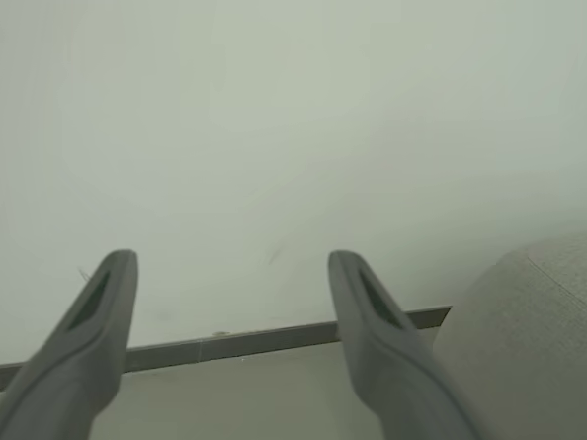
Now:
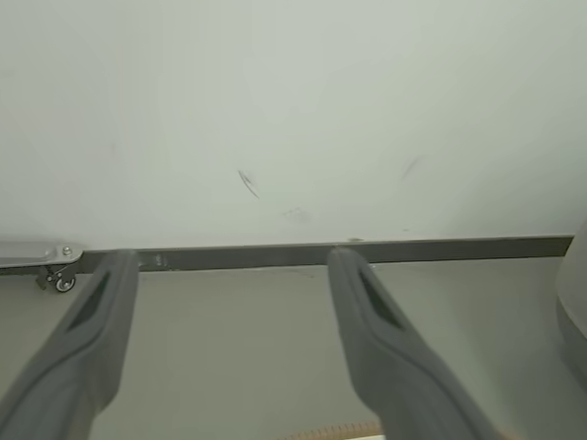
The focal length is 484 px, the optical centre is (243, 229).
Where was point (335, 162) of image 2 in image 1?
[192, 255]
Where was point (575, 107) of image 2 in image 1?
[427, 190]
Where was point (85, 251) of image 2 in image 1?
out of view
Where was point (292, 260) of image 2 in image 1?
[149, 363]
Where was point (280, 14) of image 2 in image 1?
[117, 96]
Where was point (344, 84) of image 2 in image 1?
[197, 172]
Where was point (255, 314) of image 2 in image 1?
out of view
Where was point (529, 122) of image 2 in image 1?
[386, 205]
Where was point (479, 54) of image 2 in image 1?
[336, 141]
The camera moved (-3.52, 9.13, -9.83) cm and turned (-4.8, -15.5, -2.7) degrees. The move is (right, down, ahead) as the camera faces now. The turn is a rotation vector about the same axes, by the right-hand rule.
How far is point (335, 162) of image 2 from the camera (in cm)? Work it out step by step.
Same point in image 1: (192, 255)
Lens distortion: small
Corrected for the turn = (192, 255) rotated by (4.8, 15.5, 2.7) degrees = (324, 215)
Parallax in y = 215 − 162 = 53 px
Pixels from centre = 215 − 229 = -14 px
Depth = (focal length × move down − pixels from centre × move ahead) / parallax = (484 × 9.13 − (-14) × (-9.83)) / 53 = (4418.92 − 137.62) / 53 = 4281.3 / 53 = 80.8 cm
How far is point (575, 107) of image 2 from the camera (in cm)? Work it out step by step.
Same point in image 1: (427, 190)
Lens distortion: too large to triangulate
Estimated depth ≈ 76.4 cm
